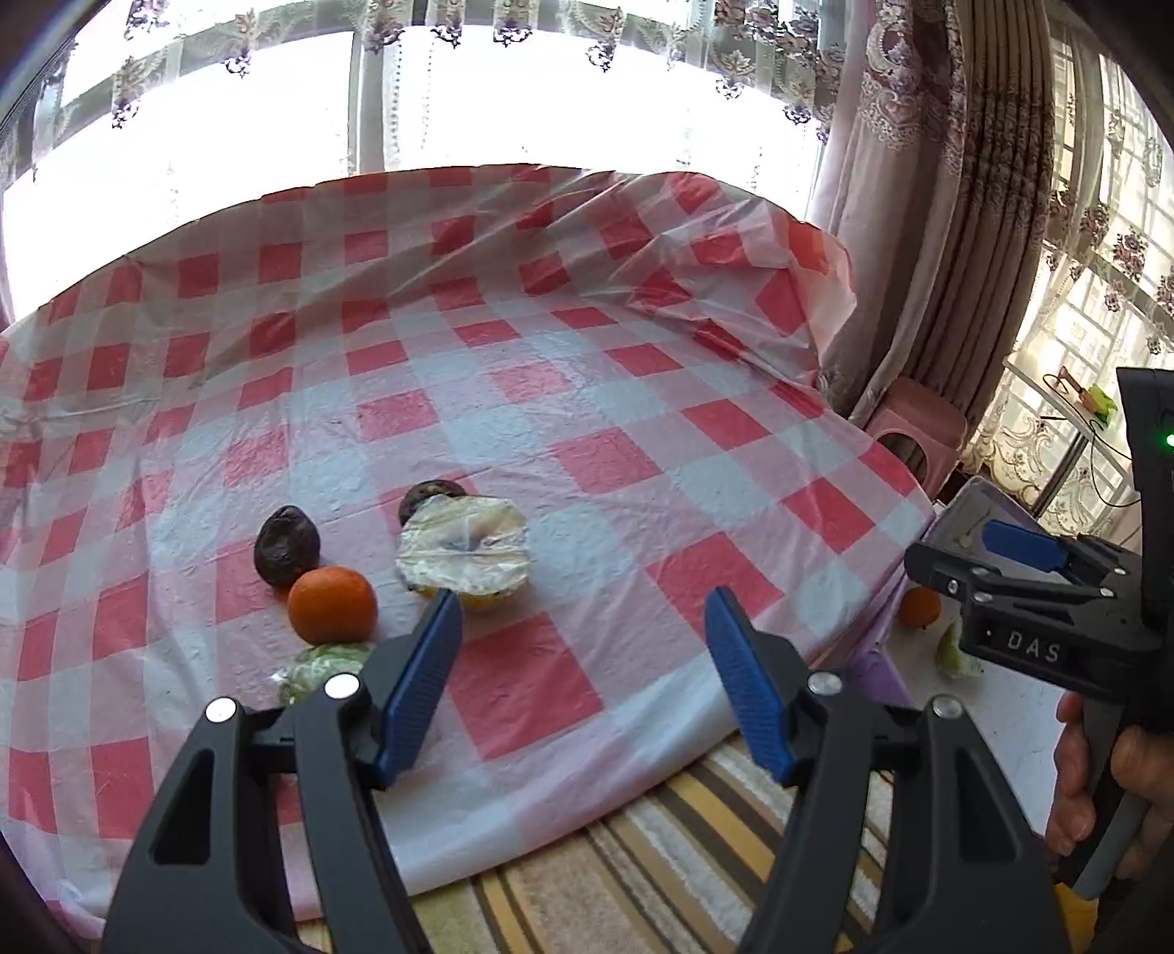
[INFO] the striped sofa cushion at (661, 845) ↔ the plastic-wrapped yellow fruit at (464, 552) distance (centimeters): 14.5
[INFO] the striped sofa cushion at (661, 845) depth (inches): 4.9
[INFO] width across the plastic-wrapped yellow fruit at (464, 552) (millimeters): 57
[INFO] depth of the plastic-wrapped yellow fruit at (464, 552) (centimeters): 18.9
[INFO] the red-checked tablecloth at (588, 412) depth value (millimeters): 330
